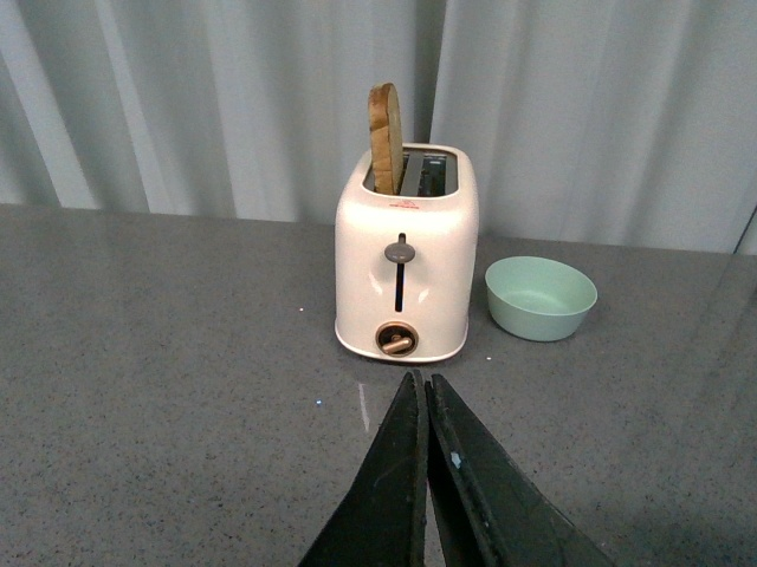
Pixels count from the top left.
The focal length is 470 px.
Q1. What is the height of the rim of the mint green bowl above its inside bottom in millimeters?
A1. 42 millimetres

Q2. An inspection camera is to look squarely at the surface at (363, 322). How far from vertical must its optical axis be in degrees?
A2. 90 deg

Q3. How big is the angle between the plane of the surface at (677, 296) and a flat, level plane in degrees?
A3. 0 deg

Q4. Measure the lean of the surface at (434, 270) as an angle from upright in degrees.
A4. 0 deg

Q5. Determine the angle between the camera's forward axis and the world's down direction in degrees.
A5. 59 deg

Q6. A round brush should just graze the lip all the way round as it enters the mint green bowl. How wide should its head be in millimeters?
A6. 121 millimetres

